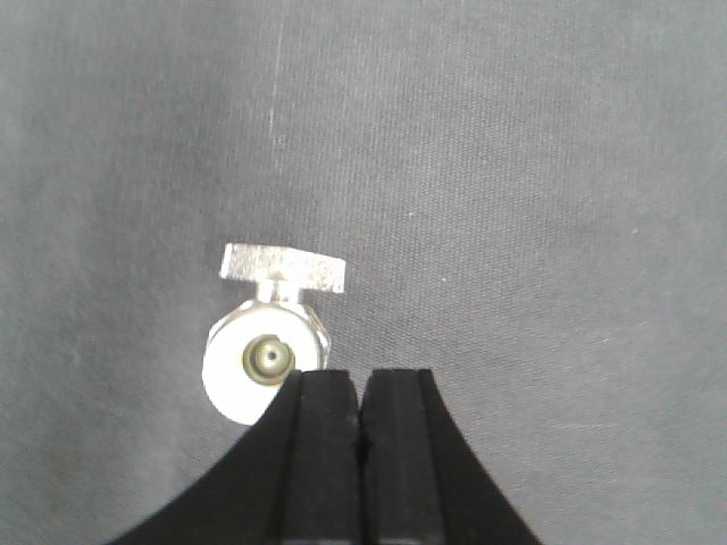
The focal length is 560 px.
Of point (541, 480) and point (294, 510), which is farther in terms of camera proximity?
point (541, 480)

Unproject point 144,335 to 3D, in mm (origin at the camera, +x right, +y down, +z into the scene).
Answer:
(-96, 42, 265)

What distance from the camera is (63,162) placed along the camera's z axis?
263 mm

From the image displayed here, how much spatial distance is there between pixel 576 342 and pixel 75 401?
23.8 centimetres

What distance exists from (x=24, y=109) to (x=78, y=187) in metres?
0.044

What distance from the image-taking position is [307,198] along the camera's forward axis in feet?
0.896

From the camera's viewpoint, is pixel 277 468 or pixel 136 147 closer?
pixel 277 468

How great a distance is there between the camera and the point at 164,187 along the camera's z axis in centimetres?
26.8

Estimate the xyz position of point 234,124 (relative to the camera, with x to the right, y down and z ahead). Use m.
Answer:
(-0.056, -0.060, 0.273)

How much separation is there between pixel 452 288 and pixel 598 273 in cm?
7.2

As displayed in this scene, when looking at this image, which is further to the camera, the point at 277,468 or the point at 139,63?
the point at 139,63

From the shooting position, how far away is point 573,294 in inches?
10.87

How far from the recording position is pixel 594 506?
10.56 inches

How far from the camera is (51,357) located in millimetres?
262

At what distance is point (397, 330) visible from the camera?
10.67 inches

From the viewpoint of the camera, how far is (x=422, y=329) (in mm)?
272

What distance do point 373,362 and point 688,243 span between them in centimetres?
16.6

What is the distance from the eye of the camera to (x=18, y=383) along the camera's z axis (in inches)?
10.24

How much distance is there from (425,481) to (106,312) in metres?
0.228

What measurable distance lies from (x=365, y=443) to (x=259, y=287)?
0.136 m

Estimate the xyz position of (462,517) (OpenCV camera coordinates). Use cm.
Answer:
(1.3, 3.2, 6.7)
